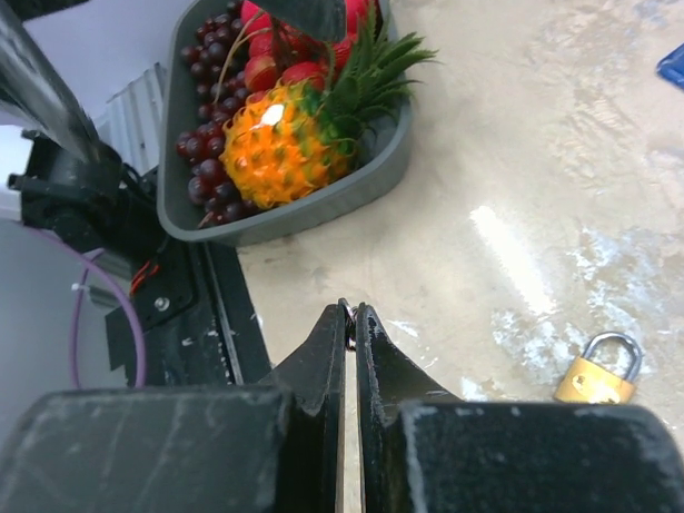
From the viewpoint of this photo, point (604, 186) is 31.3cm away.
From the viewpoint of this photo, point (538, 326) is 29.7cm away.
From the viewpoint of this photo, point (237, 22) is 49.4cm away.
